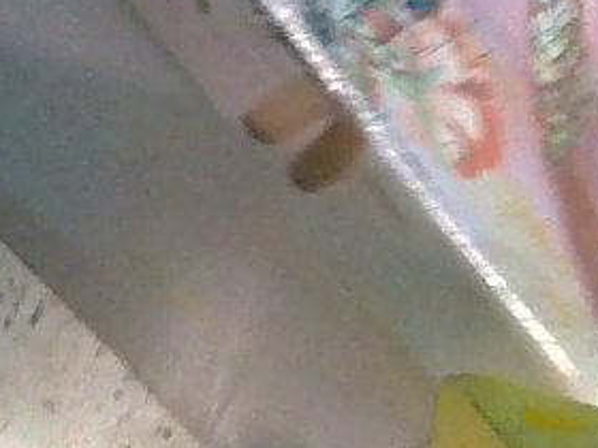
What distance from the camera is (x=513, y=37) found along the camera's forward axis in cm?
10.3

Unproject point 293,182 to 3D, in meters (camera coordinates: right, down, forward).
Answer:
(-0.001, -0.005, 0.095)

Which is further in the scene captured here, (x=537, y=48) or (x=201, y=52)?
(x=537, y=48)

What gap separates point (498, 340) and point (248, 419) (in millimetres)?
59

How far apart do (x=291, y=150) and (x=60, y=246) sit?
5.7 cm

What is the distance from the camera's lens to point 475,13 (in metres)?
0.10

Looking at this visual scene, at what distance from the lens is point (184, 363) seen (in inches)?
5.57

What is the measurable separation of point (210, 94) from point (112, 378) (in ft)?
0.26

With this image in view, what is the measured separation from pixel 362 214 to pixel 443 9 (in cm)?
2.5

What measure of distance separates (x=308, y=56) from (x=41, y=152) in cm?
5.2

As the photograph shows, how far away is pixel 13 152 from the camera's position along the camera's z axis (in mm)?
119

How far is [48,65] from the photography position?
0.10 meters

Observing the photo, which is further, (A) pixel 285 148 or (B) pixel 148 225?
(B) pixel 148 225

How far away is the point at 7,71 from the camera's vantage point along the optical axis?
10.5 cm

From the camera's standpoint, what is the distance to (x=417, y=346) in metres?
0.11

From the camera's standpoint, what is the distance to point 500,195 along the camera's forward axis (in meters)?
0.10

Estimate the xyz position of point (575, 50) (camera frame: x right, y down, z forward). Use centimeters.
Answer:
(3.7, -2.3, 11.4)

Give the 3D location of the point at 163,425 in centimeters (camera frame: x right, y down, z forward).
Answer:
(-2.6, 3.7, 15.9)

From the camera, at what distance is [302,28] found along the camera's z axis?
80 mm

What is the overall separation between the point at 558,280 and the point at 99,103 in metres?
0.06

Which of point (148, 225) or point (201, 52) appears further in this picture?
point (148, 225)
